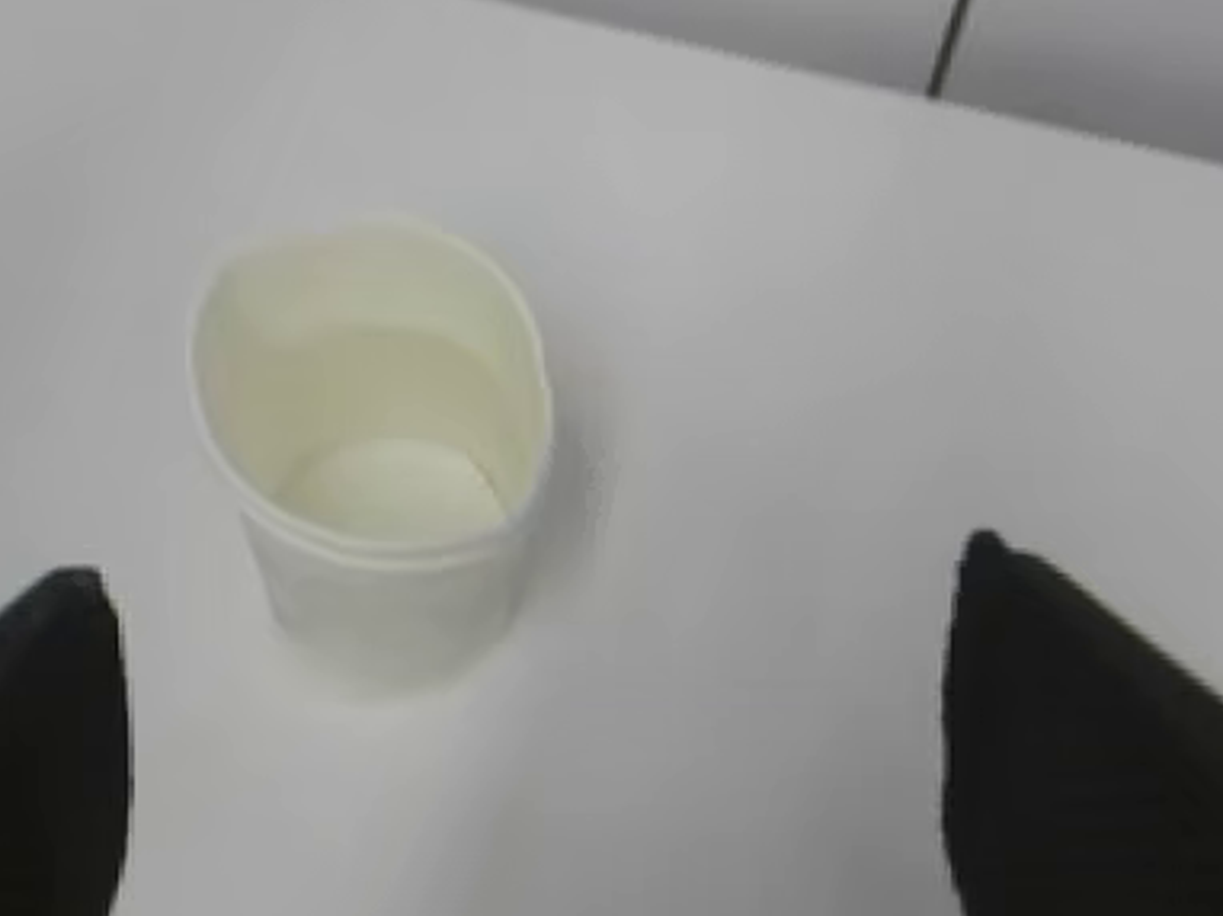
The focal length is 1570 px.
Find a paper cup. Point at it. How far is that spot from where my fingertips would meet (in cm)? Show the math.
Where the fingertips would meet: pixel (536, 658), depth: about 12.1 cm
Paper cup: pixel (363, 357), depth: about 33.8 cm
Forward = object depth - fingertip depth = 33.8 - 12.1 = 21.7 cm
Right of the fingertips: about -3.9 cm
Down from the fingertips: about -1.9 cm
Total distance = sqrt(forward^2 + right^2 + down^2) = sqrt(21.7^2 + (-3.9)^2 + (-1.9)^2) = 22.1 cm
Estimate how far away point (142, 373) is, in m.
0.390
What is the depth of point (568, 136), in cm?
44.7
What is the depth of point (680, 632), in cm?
35.1
